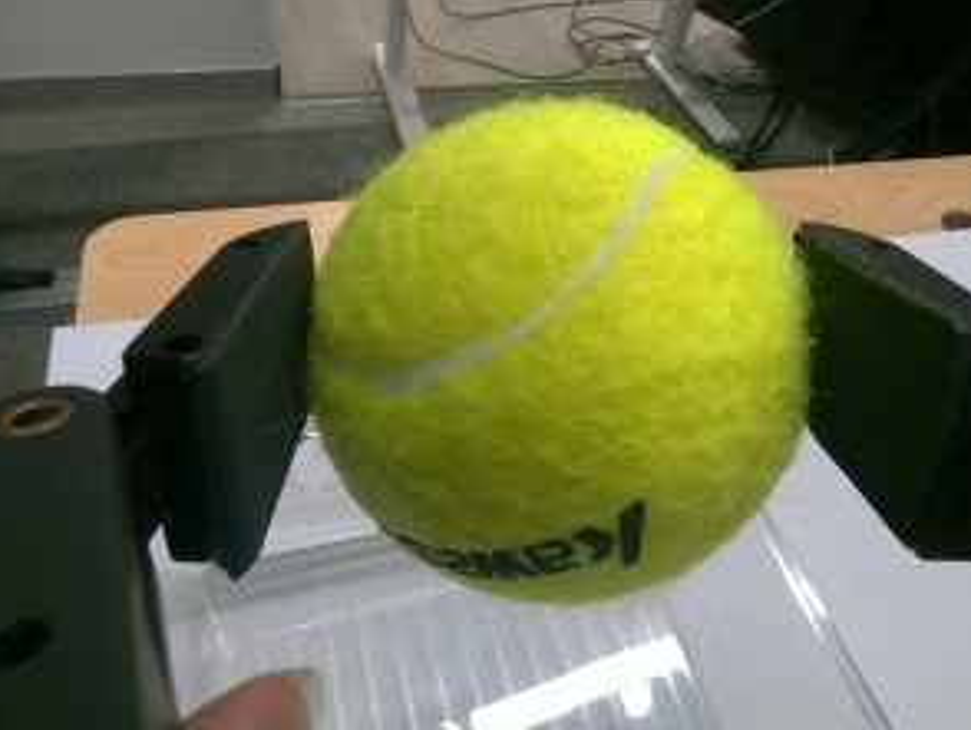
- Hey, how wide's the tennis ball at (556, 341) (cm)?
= 6.7
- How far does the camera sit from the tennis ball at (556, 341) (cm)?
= 8.0
